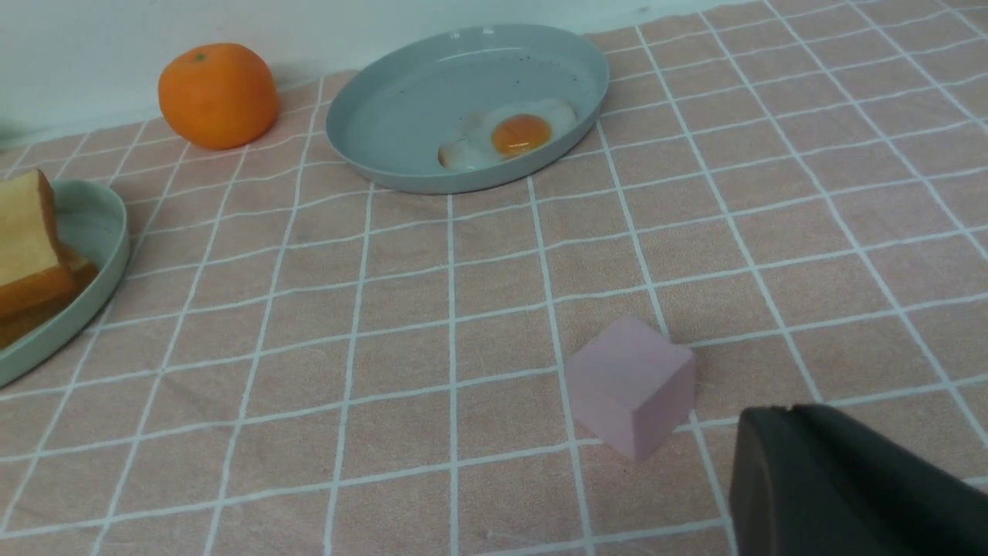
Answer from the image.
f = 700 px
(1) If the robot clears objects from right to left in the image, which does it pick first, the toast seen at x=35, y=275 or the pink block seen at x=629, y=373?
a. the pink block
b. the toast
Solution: a
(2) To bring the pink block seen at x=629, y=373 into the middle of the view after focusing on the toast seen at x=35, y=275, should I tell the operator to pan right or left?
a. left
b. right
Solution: b
